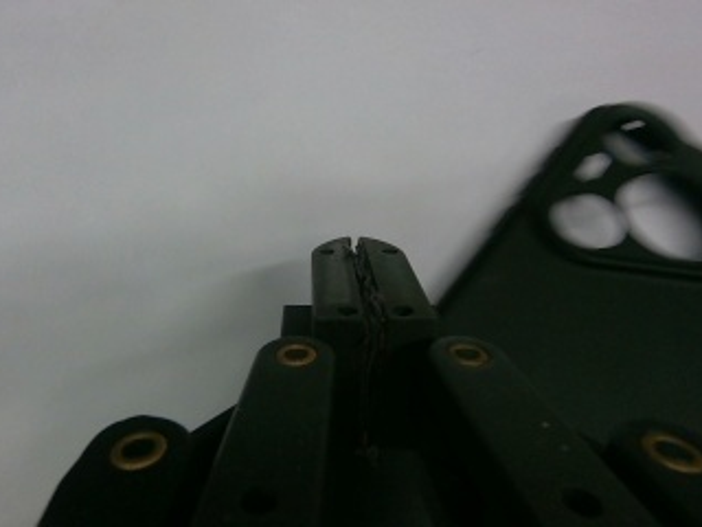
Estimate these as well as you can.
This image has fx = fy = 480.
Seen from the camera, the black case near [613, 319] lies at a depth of 0.12 m.
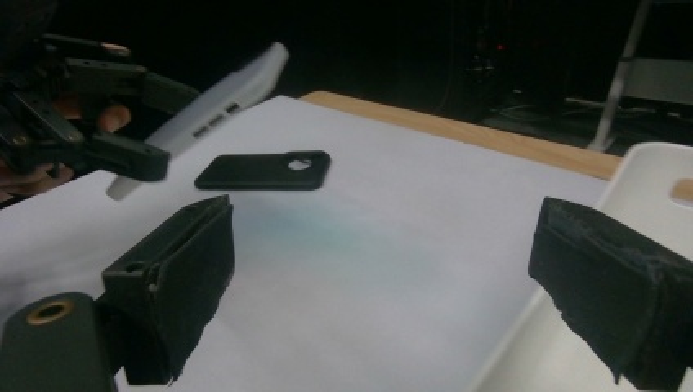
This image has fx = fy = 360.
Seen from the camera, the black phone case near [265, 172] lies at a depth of 0.44 m.
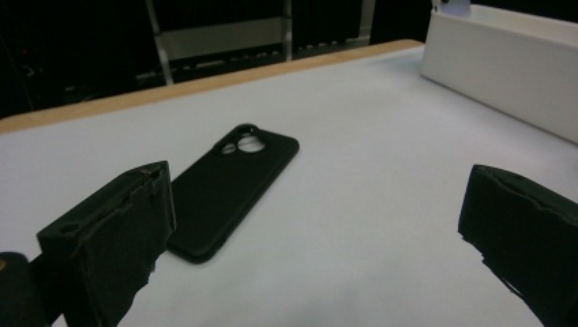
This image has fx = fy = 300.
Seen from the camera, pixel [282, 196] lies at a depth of 0.26 m.
